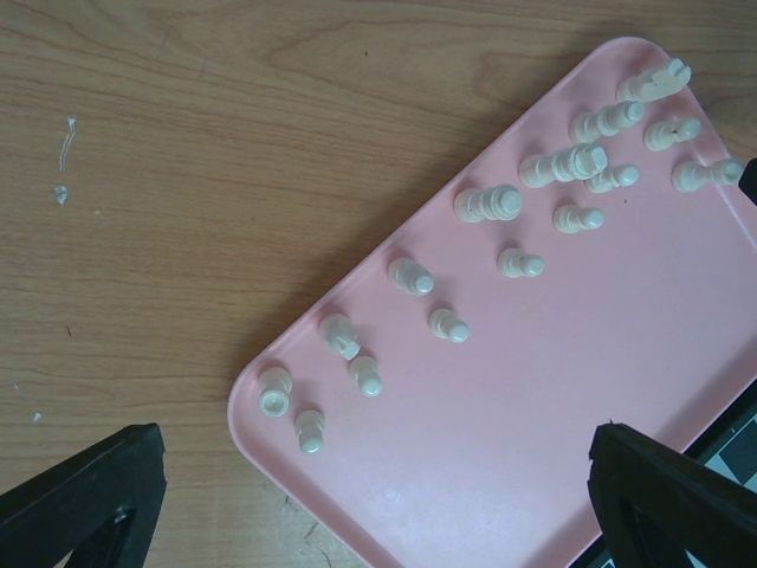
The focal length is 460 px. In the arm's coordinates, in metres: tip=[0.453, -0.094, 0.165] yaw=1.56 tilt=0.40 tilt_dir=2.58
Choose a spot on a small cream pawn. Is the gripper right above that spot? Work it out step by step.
Small cream pawn: pixel (516, 263)
Spot straight below the gripper: (319, 333)
Offset right in the image ~ 0.104 m
Offset up in the image ~ 0.032 m
Image right, in the arm's axes = (cos(yaw), sin(yaw)) = (cos(1.56), sin(1.56)) = (0.011, 1.000)
Image up, in the arm's axes = (-sin(yaw), cos(yaw)) = (-1.000, 0.011)
Move = offset right * image right + offset up * image up = 0.104 * (0.011, 1.000) + 0.032 * (-1.000, 0.011) = (-0.031, 0.104) m
Target = tip + move = (0.453, -0.094) + (-0.031, 0.104) = (0.422, 0.010) m
Length of the move = sqrt((-0.031)**2 + 0.104**2) = 0.109 m
Lined up (within 0.02 m)? 0.109 >= 0.02, so no
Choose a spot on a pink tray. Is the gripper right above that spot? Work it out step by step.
Pink tray: pixel (458, 468)
Spot straight below the gripper: (319, 333)
Offset right in the image ~ 0.081 m
Offset up in the image ~ -0.086 m
Image right, in the arm's axes = (cos(yaw), sin(yaw)) = (cos(1.56), sin(1.56)) = (0.011, 1.000)
Image up, in the arm's axes = (-sin(yaw), cos(yaw)) = (-1.000, 0.011)
Move = offset right * image right + offset up * image up = 0.081 * (0.011, 1.000) + (-0.086) * (-1.000, 0.011) = (0.087, 0.080) m
Target = tip + move = (0.453, -0.094) + (0.087, 0.080) = (0.540, -0.014) m
Length of the move = sqrt(0.087**2 + 0.080**2) = 0.118 m
Lined up (within 0.02 m)? 0.118 >= 0.02, so no
